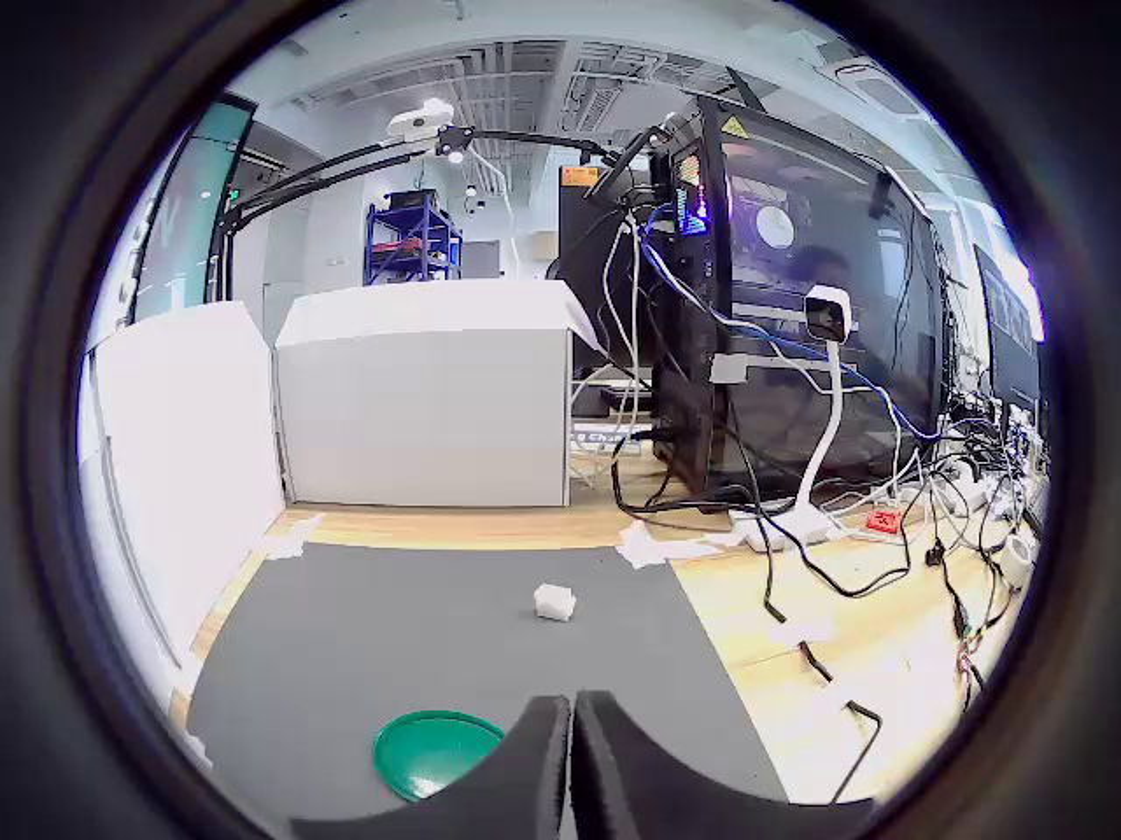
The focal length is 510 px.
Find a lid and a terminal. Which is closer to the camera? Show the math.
Lid: pixel (431, 749), depth ≈ 20.4 cm
Terminal: pixel (552, 602), depth ≈ 34.8 cm
Comparison: 20.4 < 34.8
Answer: lid
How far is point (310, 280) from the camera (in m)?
3.994
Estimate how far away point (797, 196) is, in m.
0.431
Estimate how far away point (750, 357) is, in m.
0.481
